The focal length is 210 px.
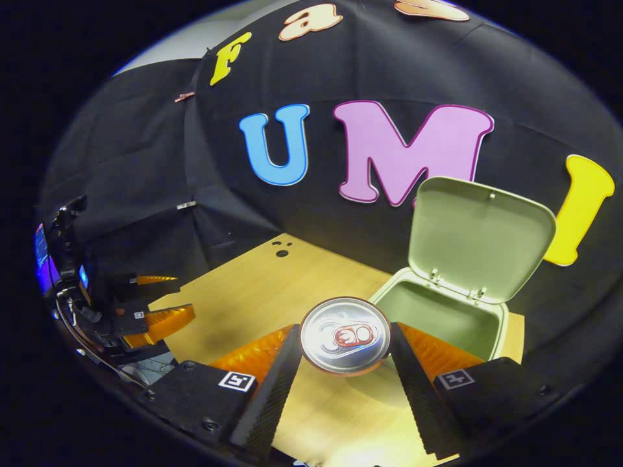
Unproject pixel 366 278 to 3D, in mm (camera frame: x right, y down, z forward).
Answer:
(190, 178, 696)

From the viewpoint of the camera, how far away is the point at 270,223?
1.060m

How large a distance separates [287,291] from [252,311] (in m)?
0.144

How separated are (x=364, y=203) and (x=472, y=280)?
0.378m

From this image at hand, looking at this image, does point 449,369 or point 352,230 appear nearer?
point 449,369

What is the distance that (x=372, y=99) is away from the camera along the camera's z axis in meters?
0.359

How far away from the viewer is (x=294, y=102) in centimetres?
48.6

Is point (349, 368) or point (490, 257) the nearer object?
point (349, 368)

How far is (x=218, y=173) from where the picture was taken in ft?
3.194

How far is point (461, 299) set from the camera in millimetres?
247

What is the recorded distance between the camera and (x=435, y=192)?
8.70 inches

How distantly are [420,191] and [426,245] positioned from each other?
0.095 metres

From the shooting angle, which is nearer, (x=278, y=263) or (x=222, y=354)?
(x=222, y=354)

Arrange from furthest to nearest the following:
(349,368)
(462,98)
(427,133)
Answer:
(427,133)
(462,98)
(349,368)

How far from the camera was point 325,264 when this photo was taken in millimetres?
804

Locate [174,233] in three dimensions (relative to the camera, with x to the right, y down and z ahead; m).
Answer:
(-0.719, -0.006, 0.923)

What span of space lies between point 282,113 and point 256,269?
2.081 ft

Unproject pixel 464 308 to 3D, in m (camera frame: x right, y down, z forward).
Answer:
(0.243, 0.139, 0.254)

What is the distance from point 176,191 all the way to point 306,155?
72.3cm

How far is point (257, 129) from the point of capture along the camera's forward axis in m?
0.618

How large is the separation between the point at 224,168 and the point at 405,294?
971 mm

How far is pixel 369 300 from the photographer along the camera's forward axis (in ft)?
0.866

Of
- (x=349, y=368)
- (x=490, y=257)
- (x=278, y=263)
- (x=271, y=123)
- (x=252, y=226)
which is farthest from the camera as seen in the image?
(x=252, y=226)
